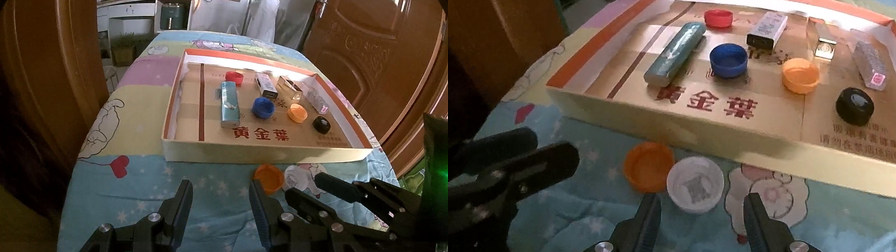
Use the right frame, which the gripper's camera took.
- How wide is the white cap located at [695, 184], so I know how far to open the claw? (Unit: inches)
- Around 1.2in.
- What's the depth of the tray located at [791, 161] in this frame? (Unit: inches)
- Around 5.2in.
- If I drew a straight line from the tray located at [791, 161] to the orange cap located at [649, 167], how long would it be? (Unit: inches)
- Around 3.1in.
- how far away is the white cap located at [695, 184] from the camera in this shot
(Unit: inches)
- Around 5.4in.
